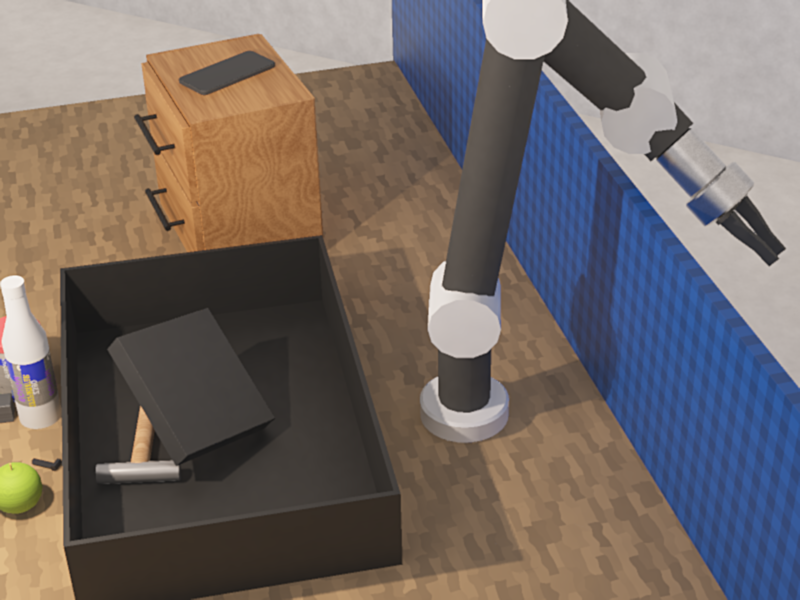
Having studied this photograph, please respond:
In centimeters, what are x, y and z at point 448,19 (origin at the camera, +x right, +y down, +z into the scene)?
(8.6, -49.8, 249.3)

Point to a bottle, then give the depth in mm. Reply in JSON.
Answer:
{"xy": [28, 360], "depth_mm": 1925}

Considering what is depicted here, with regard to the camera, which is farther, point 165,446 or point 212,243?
point 212,243

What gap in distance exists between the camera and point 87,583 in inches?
65.74

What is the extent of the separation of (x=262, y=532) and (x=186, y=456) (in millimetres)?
212

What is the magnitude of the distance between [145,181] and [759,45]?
2110mm

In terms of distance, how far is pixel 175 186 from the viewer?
230.4 cm

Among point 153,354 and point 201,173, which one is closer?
point 153,354

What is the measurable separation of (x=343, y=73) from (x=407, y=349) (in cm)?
96.5

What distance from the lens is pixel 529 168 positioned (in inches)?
85.80

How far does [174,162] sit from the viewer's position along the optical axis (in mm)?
2261

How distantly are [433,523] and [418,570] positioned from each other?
85 millimetres

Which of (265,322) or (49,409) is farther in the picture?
(265,322)

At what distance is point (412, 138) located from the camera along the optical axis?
105.34 inches

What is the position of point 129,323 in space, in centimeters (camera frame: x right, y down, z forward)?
(-42.1, 3.7, 218.5)

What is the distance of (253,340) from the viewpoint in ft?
7.053

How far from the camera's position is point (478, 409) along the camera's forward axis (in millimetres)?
1950

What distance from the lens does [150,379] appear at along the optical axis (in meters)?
1.872
